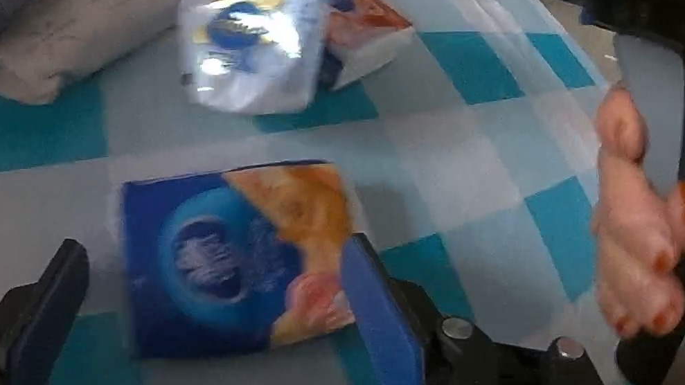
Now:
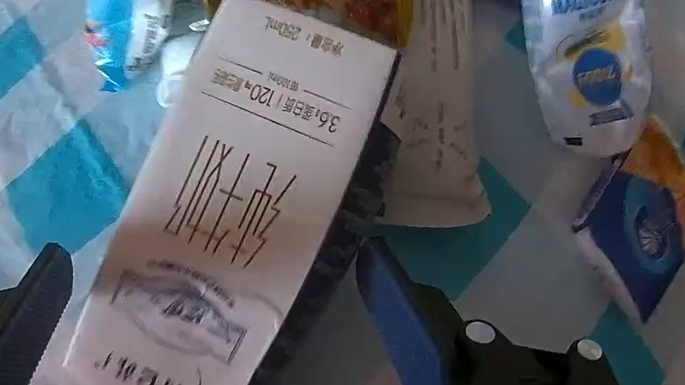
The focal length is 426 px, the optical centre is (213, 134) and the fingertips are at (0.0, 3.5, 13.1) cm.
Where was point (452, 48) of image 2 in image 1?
out of view
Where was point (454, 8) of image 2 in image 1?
out of view
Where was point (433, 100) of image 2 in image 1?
[70, 16]
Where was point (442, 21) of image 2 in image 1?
out of view
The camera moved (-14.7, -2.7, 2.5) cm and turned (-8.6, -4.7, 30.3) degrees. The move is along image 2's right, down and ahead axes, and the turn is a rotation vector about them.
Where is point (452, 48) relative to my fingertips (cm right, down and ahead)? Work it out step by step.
Same point in image 1: out of view, so can't triangulate
Depth ≈ 14.2 cm
Right of the camera ≈ 9.2 cm
Down from the camera ≈ -3.3 cm
From the fingertips = (right, down, depth) - fingertips = (9.2, -3.3, 14.2) - (0.0, 3.5, 13.1) = (9.2, -6.8, 1.1) cm
Is that point where the fingertips would close? no
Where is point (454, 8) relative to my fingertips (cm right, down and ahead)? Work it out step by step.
Same point in image 1: out of view, so can't triangulate
Depth ≈ 15.1 cm
Right of the camera ≈ 10.0 cm
Down from the camera ≈ -5.2 cm
From the fingertips = (right, down, depth) - fingertips = (10.0, -5.2, 15.1) - (0.0, 3.5, 13.1) = (10.0, -8.7, 2.0) cm
Is that point where the fingertips would close? no
